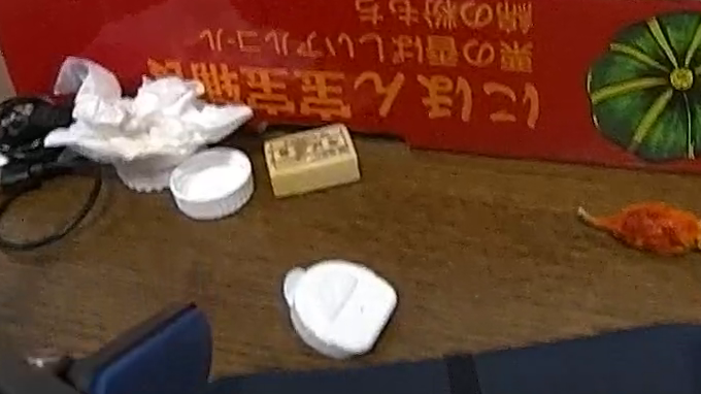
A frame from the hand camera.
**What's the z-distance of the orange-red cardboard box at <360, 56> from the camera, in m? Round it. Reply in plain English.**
The distance between the lens and the orange-red cardboard box at <360, 56> is 0.27 metres.

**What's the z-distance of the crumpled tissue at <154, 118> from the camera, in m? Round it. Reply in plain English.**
The distance between the lens and the crumpled tissue at <154, 118> is 0.26 metres.

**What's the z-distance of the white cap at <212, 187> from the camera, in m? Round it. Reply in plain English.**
The distance between the lens and the white cap at <212, 187> is 0.26 metres.

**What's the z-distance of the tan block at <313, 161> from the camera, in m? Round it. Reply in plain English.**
The distance between the lens and the tan block at <313, 161> is 0.27 metres.

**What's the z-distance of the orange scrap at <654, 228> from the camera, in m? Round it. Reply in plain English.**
The distance between the lens and the orange scrap at <654, 228> is 0.24 metres.

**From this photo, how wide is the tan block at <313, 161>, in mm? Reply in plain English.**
Width-wise, the tan block at <313, 161> comes in at 32 millimetres.

